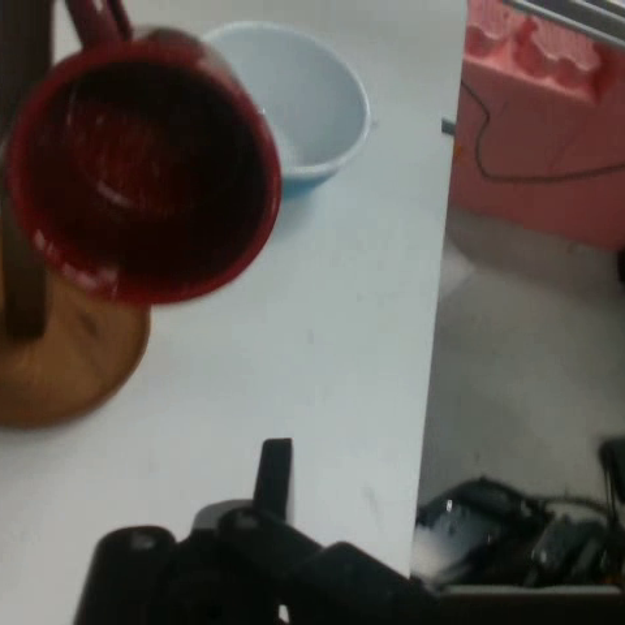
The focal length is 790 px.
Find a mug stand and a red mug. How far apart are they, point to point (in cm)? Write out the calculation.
Mug stand: pixel (21, 352), depth ~ 49.2 cm
Red mug: pixel (143, 172), depth ~ 37.9 cm
Offset across the image ~ 13.8 cm
Depth offset = 49.2 - 37.9 = 11.3 cm
Total distance = sqrt(offset across the image**2 + depth offset**2) = sqrt(13.8**2 + 11.3**2) = 17.8 cm
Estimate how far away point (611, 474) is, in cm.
128.5
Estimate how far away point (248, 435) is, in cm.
52.4
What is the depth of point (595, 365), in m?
1.403
